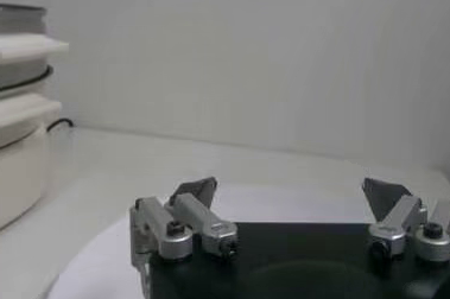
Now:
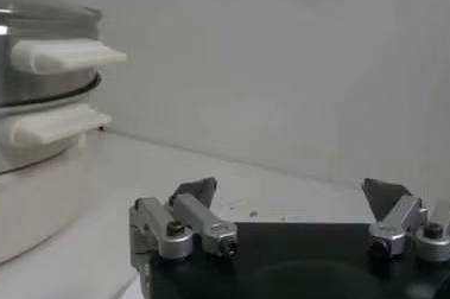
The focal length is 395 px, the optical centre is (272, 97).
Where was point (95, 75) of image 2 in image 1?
[47, 67]
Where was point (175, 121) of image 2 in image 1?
[139, 109]
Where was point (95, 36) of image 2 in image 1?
[41, 30]
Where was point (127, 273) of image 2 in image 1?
[88, 243]
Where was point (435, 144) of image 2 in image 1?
[382, 109]
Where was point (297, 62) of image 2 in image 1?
[248, 43]
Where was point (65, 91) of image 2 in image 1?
[15, 83]
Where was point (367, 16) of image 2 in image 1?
out of view
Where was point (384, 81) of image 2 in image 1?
[330, 54]
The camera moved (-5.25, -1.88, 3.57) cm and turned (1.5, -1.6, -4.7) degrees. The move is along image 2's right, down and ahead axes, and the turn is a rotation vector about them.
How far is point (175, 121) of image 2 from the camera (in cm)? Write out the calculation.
Same point in image 1: (139, 109)
Lens distortion: small
Without the rotation = (139, 109) rotated by (-1.5, 1.6, 4.7) degrees = (150, 109)
Parallax in x = 150 - 175 = -25 px
Pixels from centre = 150 - 272 = -122 px
Depth = (focal length · move right - pixels from centre · move ahead) / parallax = (395 · (-5.25) - (-122) · 3.57) / (-25) = (-2073.75 - (-435.54)) / (-25) = -1638.21 / (-25) = 65.5 cm
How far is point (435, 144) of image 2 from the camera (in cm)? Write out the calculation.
Same point in image 1: (382, 109)
Lens distortion: small
Without the rotation = (382, 109) rotated by (-1.5, 1.6, 4.7) degrees = (392, 129)
Parallax in x = 392 - 435 = -43 px
Pixels from centre = 392 - 272 = 120 px
Depth = (focal length · move right - pixels from centre · move ahead) / parallax = (395 · (-5.25) - 120 · 3.57) / (-43) = (-2073.75 - 428.4) / (-43) = -2502.15 / (-43) = 58.2 cm
